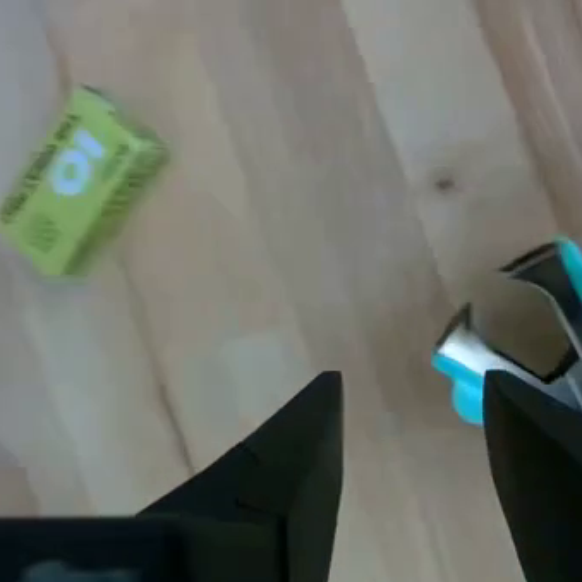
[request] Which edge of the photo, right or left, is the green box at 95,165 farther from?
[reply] Right
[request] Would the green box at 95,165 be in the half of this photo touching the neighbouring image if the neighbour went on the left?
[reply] Yes
